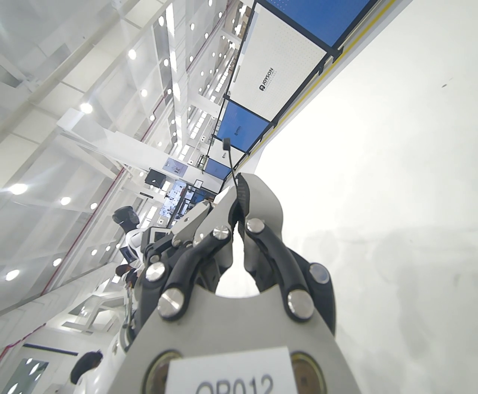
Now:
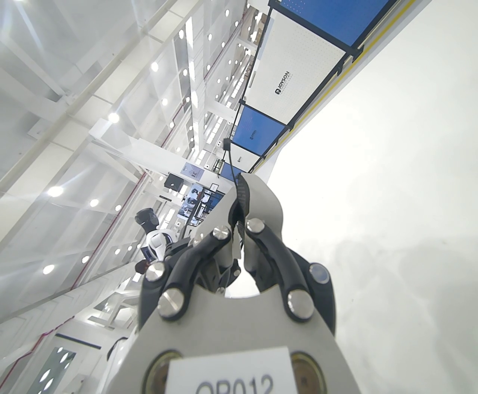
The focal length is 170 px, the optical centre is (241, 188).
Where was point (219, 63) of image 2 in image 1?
[202, 54]
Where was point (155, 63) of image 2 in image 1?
[133, 51]
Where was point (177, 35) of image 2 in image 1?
[157, 22]
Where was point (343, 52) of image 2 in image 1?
[324, 52]
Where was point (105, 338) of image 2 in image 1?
[82, 344]
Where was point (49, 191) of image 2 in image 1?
[11, 189]
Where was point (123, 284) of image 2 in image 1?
[101, 286]
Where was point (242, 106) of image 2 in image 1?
[227, 101]
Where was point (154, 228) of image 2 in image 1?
[134, 227]
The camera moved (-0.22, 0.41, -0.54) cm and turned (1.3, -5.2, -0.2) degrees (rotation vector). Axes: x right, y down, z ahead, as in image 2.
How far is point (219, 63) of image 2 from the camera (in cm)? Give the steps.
Same point in image 1: (202, 54)
Lens distortion: small
Without the rotation = (202, 54) rotated by (-1.3, 5.2, 0.2) degrees = (219, 62)
Disparity in y = 62 - 63 = -1 px, too small to triangulate
Depth by eye: about 613.3 cm
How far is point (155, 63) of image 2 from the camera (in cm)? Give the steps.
Same point in image 1: (133, 51)
Lens distortion: small
Without the rotation = (133, 51) rotated by (-1.3, 5.2, 0.2) degrees = (156, 64)
Disparity in x = 156 - 155 = 1 px, too small to triangulate
Depth by eye: about 452.9 cm
